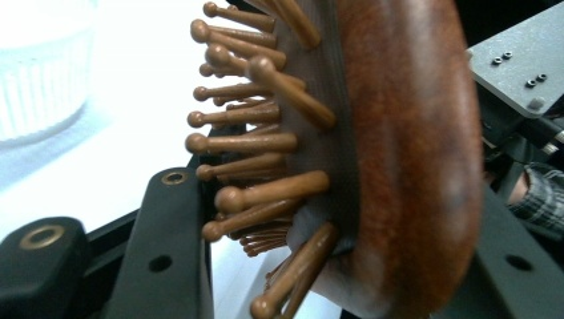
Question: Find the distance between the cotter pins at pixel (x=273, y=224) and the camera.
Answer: I'd need a view that shows the cotter pins, and this one doesn't.

